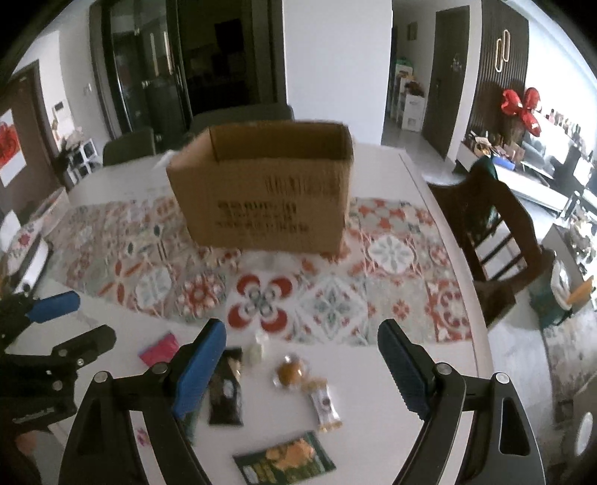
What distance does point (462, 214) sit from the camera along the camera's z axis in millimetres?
542

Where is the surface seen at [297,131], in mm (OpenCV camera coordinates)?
(-7, -198, 324)

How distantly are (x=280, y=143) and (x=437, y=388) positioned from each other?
0.374 meters

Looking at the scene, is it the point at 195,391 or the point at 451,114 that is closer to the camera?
the point at 195,391

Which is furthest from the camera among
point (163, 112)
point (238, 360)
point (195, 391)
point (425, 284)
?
point (163, 112)

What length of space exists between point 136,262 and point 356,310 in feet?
1.229

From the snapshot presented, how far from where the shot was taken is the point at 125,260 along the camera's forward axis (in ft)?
1.119

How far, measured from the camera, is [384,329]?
105 millimetres

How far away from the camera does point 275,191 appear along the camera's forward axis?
0.253 m

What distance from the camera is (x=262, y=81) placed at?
1167mm

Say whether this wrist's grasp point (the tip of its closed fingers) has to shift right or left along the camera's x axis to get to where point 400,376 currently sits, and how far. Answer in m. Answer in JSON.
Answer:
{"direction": "right", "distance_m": 0.040}

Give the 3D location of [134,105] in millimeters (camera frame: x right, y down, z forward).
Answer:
(-1356, -1227, 1180)

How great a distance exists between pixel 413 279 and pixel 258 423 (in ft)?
0.898

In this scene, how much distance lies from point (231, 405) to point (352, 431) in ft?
0.421

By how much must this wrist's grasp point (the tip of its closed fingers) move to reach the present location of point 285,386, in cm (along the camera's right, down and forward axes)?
(-1.9, 10.2, 8.9)

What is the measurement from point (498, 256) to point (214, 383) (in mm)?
1861

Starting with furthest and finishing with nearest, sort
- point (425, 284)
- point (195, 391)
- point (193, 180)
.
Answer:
point (425, 284) > point (193, 180) > point (195, 391)

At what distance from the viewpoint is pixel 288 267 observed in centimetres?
32.3

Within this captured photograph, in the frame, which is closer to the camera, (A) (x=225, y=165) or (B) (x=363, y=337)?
(A) (x=225, y=165)

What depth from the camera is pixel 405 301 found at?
280 mm

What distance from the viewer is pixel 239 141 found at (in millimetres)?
343

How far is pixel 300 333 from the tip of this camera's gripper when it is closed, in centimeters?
14.1

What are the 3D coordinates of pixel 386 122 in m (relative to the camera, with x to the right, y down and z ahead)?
(1.348, -2.160, 3.054)

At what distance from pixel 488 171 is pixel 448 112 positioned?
2471 mm

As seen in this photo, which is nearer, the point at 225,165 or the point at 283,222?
the point at 225,165

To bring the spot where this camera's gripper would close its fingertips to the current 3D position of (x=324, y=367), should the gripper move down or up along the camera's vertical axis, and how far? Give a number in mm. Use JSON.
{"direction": "down", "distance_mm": 85}

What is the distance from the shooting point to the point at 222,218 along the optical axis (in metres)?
0.296
